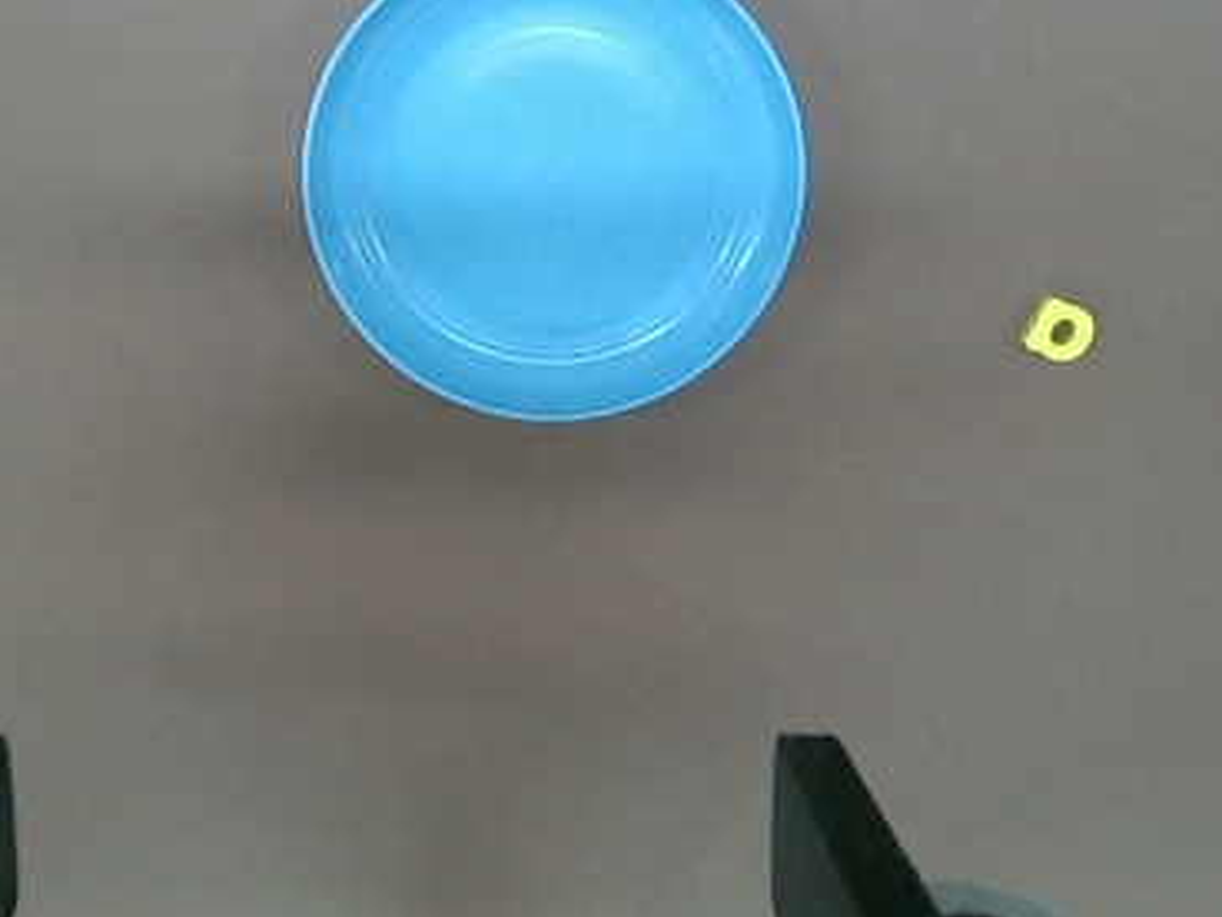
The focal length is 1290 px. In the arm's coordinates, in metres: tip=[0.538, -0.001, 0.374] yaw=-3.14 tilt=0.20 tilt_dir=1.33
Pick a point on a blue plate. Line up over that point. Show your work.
Blue plate: pixel (552, 131)
Going straight down, the gripper lands at: (495, 173)
Gap right in the picture ≈ 0.024 m
Gap up in the picture ≈ 0.017 m
Picture right, in the arm's axes = (cos(yaw), sin(yaw)) = (cos(-3.14), sin(-3.14)) = (-1.000, -0.002)
Picture up, in the arm's axes = (-sin(yaw), cos(yaw)) = (0.002, -1.000)
Move = gap right × picture right + gap up × picture up = 0.024 × (-1.000, -0.002) + 0.017 × (0.002, -1.000) = (-0.024, -0.017) m
Target = tip + move = (0.538, -0.001) + (-0.024, -0.017) = (0.514, -0.018) m
Distance to move = √((-0.024)² + (-0.017)²) = 0.029 m
Lined up already (within 0.02 m)? 0.029 ≥ 0.02, so no
